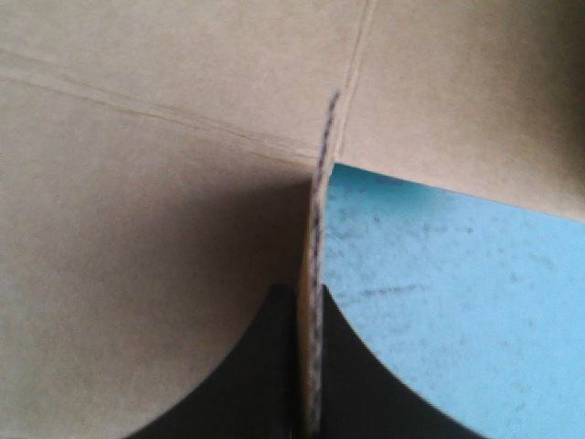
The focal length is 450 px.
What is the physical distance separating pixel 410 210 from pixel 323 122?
0.058 metres

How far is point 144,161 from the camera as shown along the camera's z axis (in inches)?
6.78

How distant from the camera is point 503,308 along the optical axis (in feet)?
0.724

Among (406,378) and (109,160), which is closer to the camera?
(109,160)

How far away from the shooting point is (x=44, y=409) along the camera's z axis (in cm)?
16.0

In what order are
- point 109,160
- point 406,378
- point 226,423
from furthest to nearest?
point 406,378, point 109,160, point 226,423

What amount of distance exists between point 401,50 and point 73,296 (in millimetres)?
169

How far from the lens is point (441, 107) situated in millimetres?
210

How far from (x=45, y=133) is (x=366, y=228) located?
0.435 ft

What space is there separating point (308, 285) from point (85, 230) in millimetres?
93

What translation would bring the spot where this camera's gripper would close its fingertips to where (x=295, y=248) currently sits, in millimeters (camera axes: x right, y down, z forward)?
(0, -11, 64)

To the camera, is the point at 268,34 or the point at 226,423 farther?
the point at 268,34

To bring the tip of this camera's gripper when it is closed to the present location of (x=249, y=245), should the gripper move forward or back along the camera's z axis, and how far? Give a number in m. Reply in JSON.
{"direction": "forward", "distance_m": 0.060}

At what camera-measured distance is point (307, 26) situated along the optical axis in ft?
0.631

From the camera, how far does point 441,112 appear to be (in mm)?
210

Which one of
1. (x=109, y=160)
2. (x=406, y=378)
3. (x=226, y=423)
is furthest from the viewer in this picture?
(x=406, y=378)

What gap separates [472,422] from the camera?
21.4 centimetres

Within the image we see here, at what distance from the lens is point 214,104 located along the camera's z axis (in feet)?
0.591

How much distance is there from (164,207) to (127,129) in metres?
0.032

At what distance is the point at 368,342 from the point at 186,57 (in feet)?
0.468

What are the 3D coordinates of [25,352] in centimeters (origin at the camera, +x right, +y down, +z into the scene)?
(-9.3, 5.4, 15.9)

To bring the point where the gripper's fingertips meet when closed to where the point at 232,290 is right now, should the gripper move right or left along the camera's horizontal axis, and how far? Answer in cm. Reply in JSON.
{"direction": "left", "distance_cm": 2.5}

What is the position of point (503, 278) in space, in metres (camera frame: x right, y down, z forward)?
(0.103, 0.039, 0.221)

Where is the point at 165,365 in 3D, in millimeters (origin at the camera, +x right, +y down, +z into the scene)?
(-48, 63, 172)

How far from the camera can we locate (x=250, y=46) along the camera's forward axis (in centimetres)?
18.5

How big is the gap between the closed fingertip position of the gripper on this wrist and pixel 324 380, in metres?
0.047

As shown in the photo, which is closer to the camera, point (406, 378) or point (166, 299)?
point (166, 299)
